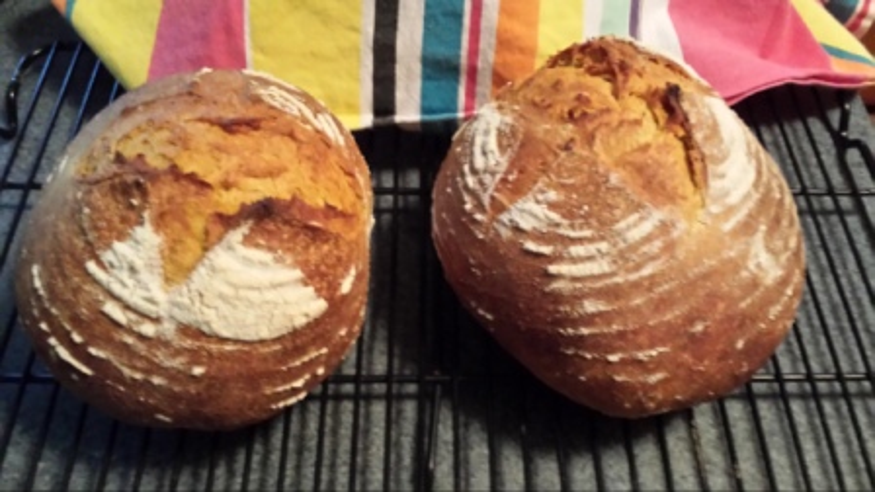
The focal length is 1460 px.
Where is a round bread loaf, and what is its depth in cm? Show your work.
Pixel: (620, 233)
Edge pixels: (495, 100), (752, 369)
Apparent size = √((752 - 495)² + (369 - 100)²) = 372 px
Real size ≈ 19.0 cm
Distance = focal length · real size / apparent size = 1460 · 19.0 / 372 = 74.6 cm
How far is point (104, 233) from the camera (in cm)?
71.2
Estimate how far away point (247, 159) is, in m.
0.738
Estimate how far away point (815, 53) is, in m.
0.941
